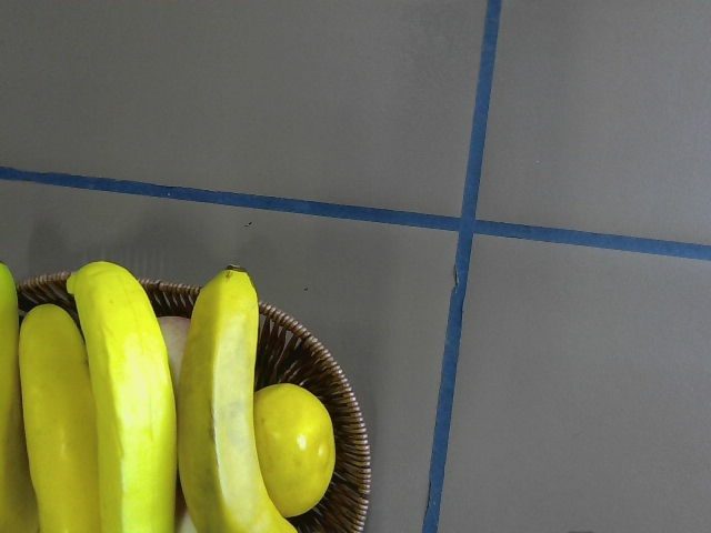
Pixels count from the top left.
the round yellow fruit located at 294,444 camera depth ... 12 in.
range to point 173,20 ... 16 in.
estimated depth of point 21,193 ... 16 in.
